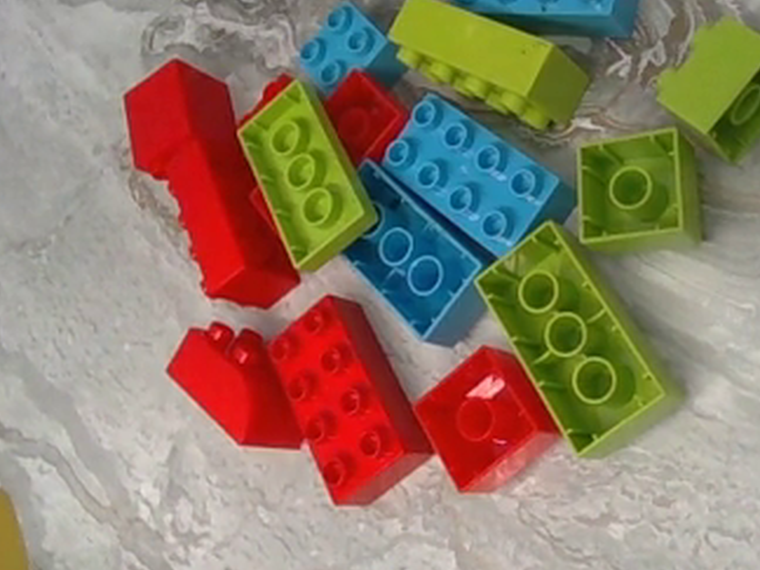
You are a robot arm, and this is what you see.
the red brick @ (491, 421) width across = 3.5 cm
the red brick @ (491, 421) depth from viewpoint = 27.6 cm
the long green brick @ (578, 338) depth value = 27.8 cm
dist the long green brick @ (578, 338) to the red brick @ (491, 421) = 3.6 cm
